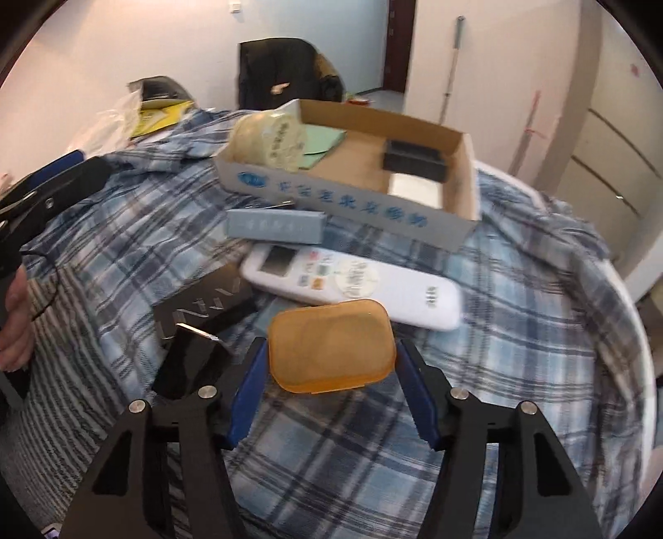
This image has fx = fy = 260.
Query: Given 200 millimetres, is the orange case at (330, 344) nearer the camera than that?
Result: Yep
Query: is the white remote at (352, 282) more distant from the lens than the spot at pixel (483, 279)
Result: Nope
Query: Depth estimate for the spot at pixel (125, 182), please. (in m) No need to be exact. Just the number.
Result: 0.26
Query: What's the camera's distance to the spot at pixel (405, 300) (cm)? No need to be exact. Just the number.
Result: 15
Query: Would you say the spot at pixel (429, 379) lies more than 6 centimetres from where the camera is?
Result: Yep
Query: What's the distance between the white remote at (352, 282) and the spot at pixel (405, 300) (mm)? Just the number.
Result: 34
